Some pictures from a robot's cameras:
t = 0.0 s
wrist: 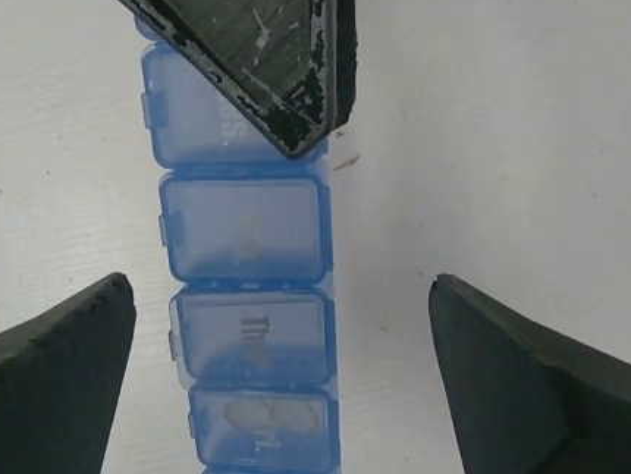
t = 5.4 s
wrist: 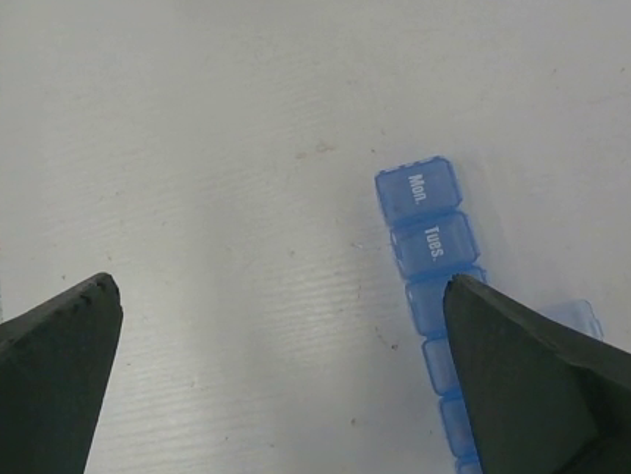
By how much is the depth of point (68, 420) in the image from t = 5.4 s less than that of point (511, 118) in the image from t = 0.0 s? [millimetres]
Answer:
193 mm
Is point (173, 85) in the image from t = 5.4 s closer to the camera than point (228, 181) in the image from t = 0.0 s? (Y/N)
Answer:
N
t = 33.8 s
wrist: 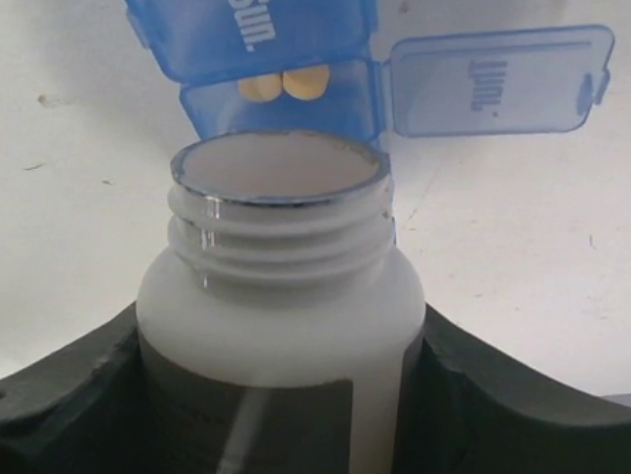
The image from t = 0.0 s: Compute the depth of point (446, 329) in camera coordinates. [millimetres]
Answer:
around 132 mm
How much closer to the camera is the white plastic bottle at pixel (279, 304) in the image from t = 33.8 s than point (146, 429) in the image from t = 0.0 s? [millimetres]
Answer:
224 mm
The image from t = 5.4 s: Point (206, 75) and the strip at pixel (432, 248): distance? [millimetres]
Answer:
around 167 mm
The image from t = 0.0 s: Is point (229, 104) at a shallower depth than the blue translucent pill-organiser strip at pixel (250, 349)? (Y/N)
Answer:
Y
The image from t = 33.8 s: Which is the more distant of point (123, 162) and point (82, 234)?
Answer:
point (82, 234)
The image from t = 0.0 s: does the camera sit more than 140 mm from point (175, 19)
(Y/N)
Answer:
N
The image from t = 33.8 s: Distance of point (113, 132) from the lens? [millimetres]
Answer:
around 151 mm
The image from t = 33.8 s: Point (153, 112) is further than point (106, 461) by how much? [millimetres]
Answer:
around 63 mm
